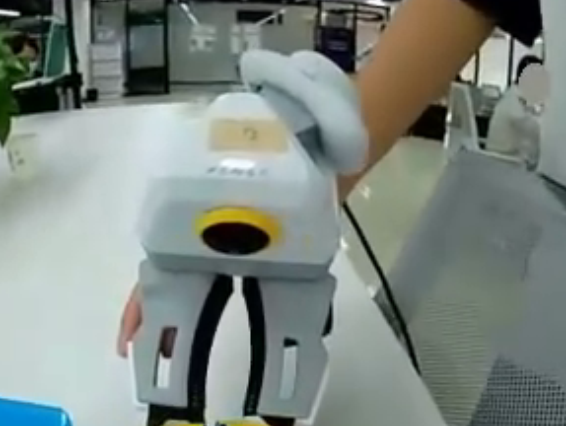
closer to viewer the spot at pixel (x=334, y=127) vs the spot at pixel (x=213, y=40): the spot at pixel (x=334, y=127)
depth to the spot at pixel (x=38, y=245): 43.8 centimetres
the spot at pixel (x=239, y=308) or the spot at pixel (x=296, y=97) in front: the spot at pixel (x=296, y=97)
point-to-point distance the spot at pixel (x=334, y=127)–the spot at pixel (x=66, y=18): 183.7 centimetres
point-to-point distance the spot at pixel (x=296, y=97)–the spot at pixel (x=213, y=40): 541.6 centimetres
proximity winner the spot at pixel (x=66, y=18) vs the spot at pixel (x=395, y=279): the spot at pixel (x=395, y=279)
